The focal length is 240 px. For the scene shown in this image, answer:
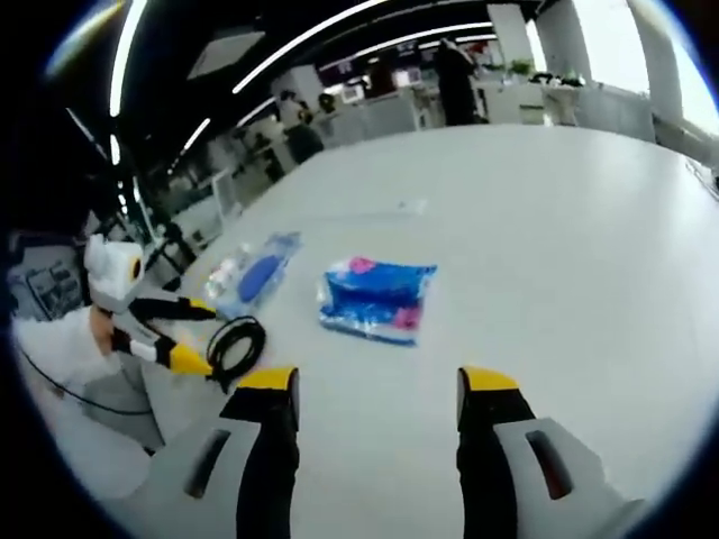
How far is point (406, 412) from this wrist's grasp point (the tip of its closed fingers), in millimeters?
95

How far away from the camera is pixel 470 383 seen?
0.08 m

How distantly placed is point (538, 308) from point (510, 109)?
9.635ft

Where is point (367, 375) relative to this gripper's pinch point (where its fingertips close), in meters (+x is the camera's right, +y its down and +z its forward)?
(-0.016, 0.057, 0.092)

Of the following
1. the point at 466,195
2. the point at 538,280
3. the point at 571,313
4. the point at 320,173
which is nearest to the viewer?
the point at 571,313

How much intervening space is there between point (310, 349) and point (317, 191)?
0.51 metres

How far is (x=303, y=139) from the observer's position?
327.0 centimetres

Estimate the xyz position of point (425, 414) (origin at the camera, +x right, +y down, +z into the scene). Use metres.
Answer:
(0.046, 0.132, 0.172)

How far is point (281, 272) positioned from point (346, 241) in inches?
4.99

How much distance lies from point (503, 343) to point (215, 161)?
5426 millimetres

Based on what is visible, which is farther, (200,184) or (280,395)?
(200,184)

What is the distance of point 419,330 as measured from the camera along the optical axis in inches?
9.31

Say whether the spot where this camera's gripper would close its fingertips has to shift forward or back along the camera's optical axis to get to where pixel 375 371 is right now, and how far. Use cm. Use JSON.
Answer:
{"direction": "forward", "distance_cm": 9.3}

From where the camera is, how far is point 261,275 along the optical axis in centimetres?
40.5

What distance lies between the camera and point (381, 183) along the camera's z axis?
53.9 cm

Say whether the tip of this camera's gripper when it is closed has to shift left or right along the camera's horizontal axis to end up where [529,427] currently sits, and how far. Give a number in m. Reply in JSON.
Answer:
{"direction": "right", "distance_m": 0.037}

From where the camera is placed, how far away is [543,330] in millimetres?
182

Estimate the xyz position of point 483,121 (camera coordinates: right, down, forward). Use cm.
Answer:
(129.3, -164.5, 219.2)

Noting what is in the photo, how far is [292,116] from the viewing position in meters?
3.02

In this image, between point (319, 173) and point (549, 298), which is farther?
point (319, 173)

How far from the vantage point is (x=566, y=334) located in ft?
0.55

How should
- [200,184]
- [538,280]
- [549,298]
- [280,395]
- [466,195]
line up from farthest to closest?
[200,184], [466,195], [538,280], [549,298], [280,395]

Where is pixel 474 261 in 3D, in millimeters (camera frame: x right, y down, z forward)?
(128, -3, 280)

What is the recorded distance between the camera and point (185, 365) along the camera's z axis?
14.8 centimetres

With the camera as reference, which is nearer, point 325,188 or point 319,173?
point 325,188

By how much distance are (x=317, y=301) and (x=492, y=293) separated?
22.7 cm

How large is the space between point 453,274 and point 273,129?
4.84 meters
